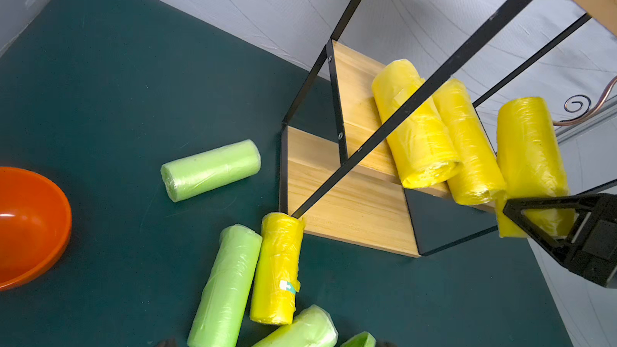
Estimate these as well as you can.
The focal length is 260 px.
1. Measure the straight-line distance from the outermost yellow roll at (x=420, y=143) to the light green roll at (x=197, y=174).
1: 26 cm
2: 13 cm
1
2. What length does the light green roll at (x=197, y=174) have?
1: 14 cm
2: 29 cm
1
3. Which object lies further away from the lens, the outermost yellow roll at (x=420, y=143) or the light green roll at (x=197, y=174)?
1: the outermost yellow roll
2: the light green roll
2
